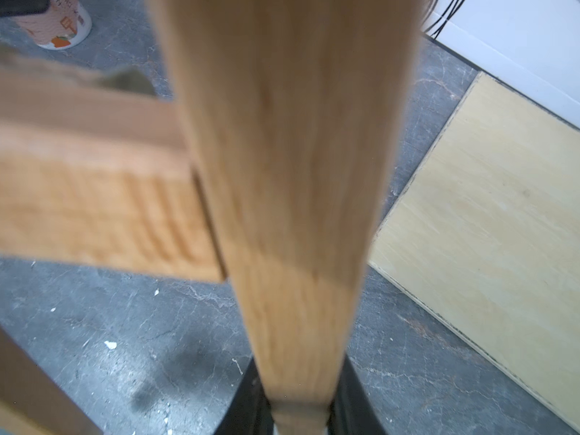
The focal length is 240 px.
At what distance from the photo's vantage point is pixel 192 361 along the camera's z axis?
0.738 feet

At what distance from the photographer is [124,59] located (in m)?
0.32

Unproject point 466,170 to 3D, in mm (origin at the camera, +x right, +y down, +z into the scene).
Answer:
(208, -52, 277)

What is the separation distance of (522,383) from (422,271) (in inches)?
4.89

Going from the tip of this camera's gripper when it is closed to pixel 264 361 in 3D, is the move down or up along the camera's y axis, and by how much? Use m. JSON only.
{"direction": "up", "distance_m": 0.019}

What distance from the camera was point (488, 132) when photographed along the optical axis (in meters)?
0.29

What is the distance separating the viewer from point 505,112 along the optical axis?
29.9cm

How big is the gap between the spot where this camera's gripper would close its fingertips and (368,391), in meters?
0.17

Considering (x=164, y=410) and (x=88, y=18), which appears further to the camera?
(x=88, y=18)

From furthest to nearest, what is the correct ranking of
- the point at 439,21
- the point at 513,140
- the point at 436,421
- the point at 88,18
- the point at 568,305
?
the point at 439,21
the point at 88,18
the point at 513,140
the point at 568,305
the point at 436,421

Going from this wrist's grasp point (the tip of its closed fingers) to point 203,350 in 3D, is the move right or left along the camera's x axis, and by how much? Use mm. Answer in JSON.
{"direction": "left", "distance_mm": 83}

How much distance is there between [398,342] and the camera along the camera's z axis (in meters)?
0.23

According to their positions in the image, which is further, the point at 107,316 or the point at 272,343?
the point at 107,316

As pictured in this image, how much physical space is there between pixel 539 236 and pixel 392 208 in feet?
0.53

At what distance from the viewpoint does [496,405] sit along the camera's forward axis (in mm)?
216

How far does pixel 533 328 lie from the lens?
0.23 metres

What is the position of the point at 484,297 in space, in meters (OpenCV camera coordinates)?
(0.197, 0.076, 0.237)

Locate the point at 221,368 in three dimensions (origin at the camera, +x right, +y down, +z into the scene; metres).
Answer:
(-0.061, 0.128, 0.224)

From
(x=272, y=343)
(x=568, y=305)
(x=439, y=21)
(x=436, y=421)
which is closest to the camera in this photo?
(x=272, y=343)

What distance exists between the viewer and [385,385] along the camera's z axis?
0.724ft

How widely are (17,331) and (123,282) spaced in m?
0.09

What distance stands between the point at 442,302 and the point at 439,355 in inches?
1.82

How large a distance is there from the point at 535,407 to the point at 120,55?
584mm

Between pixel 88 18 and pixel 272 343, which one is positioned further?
pixel 88 18

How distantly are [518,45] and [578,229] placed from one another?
0.24m

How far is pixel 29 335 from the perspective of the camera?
231 millimetres

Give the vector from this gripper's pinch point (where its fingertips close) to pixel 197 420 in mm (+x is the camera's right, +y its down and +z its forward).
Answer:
(-84, 112, 117)
